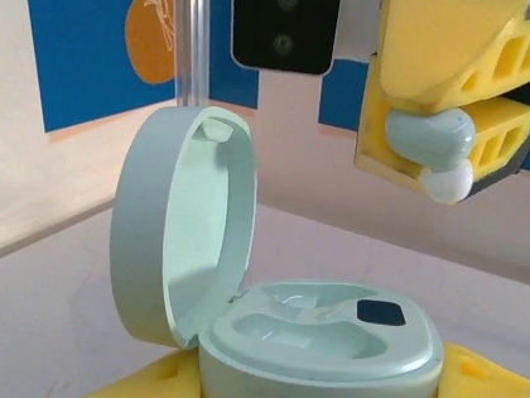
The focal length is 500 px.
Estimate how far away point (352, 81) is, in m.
0.735
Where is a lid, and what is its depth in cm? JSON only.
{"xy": [183, 210], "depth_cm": 9.4}
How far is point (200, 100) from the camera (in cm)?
84.8
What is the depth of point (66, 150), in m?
0.663
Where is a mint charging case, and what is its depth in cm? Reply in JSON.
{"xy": [321, 370], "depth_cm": 6.7}
